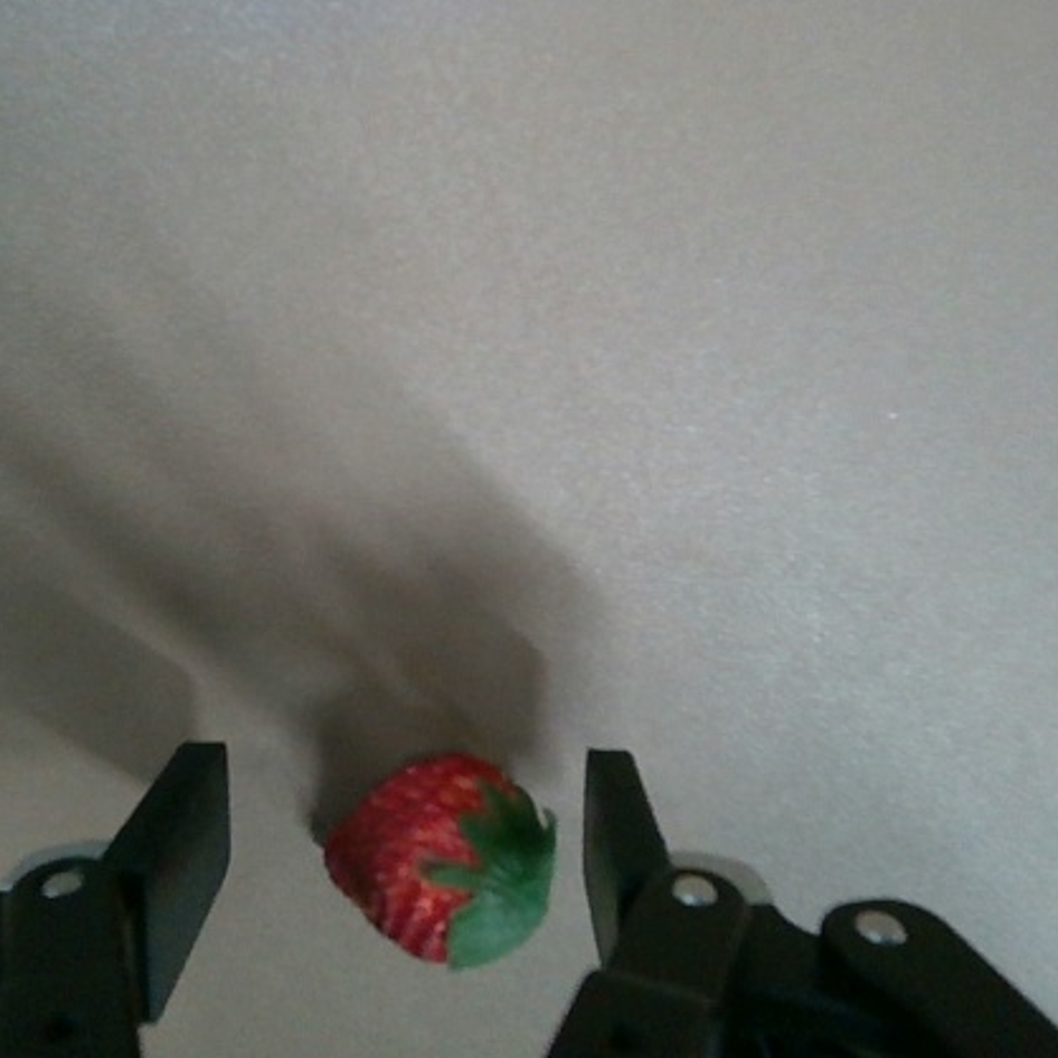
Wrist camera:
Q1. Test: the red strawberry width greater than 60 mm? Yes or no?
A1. no

